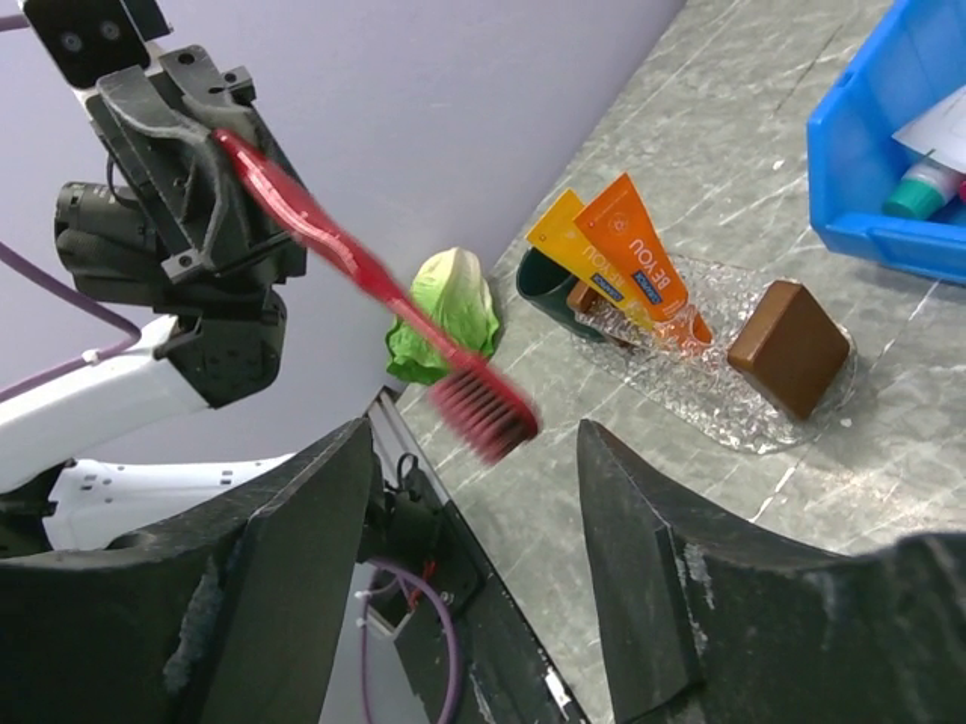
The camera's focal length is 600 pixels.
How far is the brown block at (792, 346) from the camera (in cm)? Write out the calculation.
True span ≈ 6.3 cm
Endpoints: (759, 391), (821, 308)
Span in the image = √((821 - 759)² + (391 - 308)²) = 104 px
Depth = focal length × true span / span in the image = 600 × 6.3 / 104 = 36.3 cm
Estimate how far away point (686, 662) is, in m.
0.064
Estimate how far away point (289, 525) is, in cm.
8.9
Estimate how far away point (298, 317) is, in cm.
76.3
